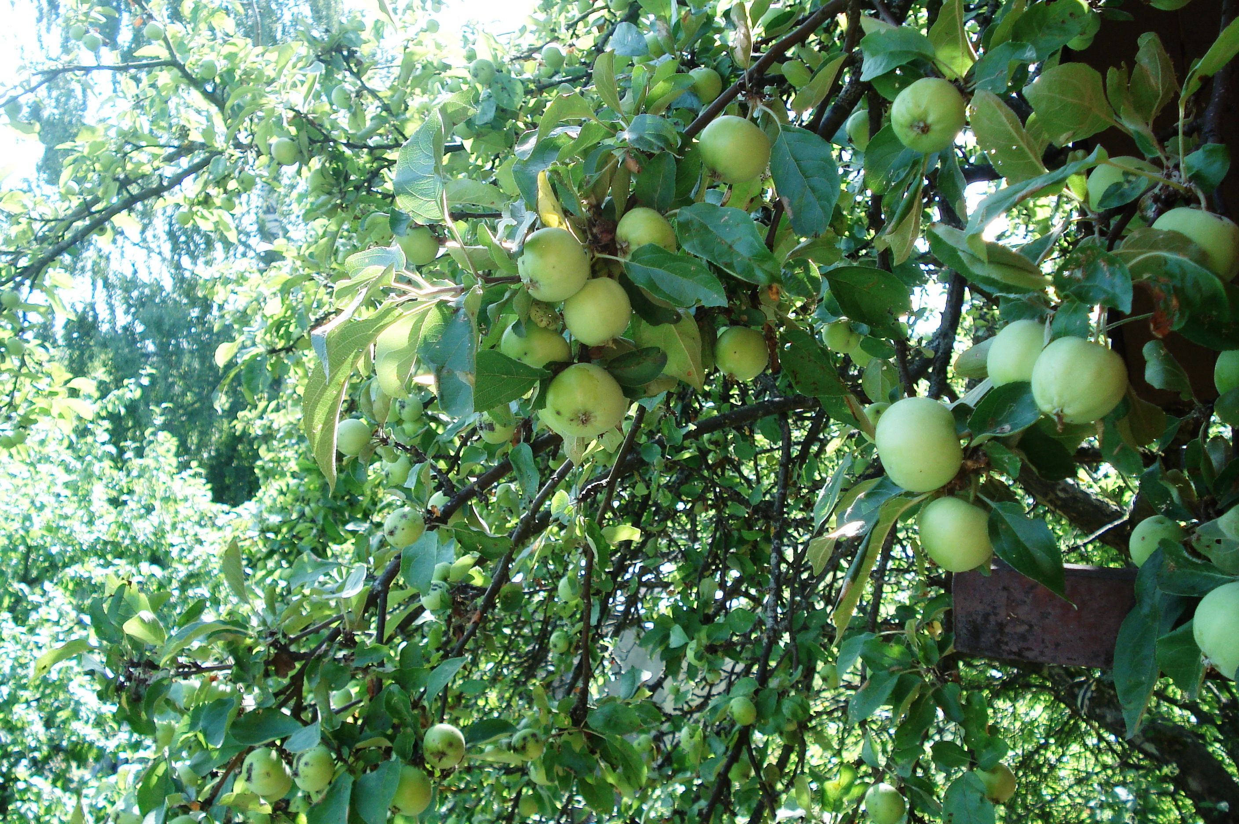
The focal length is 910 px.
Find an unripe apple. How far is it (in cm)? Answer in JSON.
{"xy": [1078, 380], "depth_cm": 41.7}
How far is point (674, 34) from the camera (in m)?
0.74
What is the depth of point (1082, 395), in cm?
41.7
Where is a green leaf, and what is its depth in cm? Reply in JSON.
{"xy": [805, 178], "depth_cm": 55.4}
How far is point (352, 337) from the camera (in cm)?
49.1
